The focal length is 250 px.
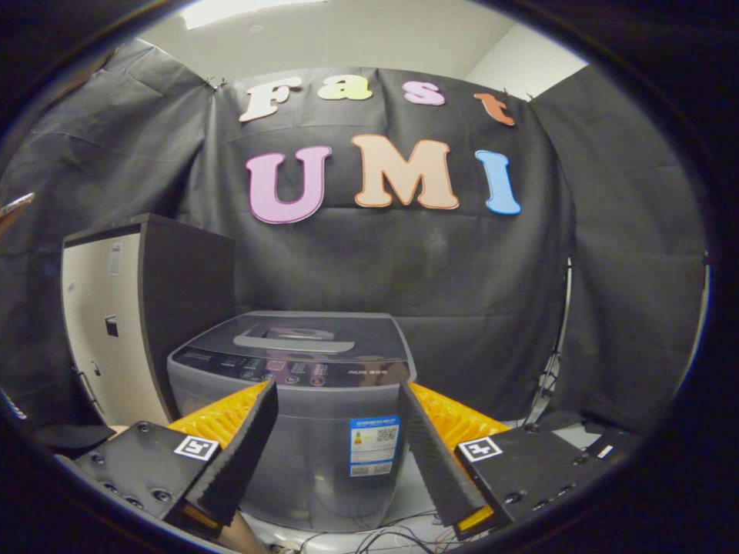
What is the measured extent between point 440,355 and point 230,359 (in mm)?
638

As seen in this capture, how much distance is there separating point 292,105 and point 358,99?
254mm

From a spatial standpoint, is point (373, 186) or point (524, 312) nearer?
point (373, 186)

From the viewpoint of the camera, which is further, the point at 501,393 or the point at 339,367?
the point at 501,393

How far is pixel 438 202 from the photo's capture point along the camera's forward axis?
73.6 centimetres

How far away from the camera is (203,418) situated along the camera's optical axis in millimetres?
77

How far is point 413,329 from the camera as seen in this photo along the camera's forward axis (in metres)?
0.751

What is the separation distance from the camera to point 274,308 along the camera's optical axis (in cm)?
76.6

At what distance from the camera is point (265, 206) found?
74.2 cm

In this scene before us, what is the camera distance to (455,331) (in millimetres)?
755

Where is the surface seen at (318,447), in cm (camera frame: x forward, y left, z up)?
(27.3, 6.6, -27.6)

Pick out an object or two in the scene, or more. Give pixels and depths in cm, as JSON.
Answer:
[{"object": "blue sticker", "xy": [373, 445], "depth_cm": 29.0}, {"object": "grey top-loading washing machine", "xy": [325, 430], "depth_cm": 27.3}, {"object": "dark cabinet", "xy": [145, 315], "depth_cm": 25.6}]

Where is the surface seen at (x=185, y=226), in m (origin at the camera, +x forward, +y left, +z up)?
(0.348, 0.316, 0.106)

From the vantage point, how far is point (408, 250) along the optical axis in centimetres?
74.3

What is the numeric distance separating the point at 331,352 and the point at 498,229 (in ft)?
2.306

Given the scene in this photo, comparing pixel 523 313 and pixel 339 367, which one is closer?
pixel 339 367

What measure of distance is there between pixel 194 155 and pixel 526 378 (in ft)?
5.411

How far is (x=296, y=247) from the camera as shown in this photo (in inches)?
29.56
